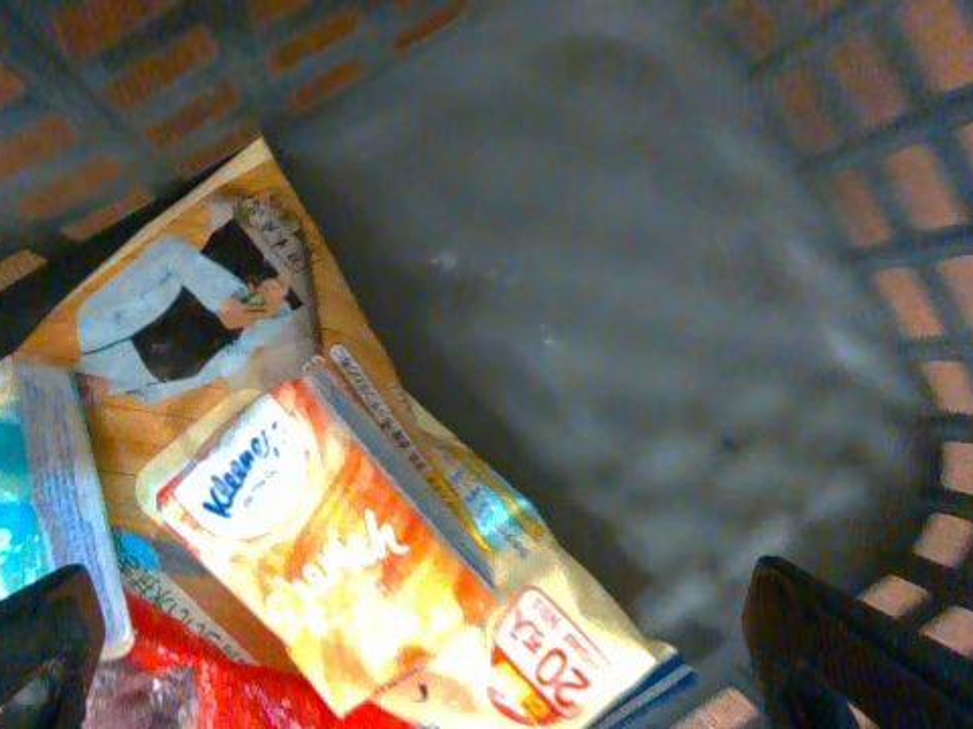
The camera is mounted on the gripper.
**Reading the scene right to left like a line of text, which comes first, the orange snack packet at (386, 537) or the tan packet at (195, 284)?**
the orange snack packet

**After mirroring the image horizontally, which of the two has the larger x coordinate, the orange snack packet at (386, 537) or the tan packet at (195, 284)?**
the tan packet

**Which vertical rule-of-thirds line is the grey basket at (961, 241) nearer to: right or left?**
right

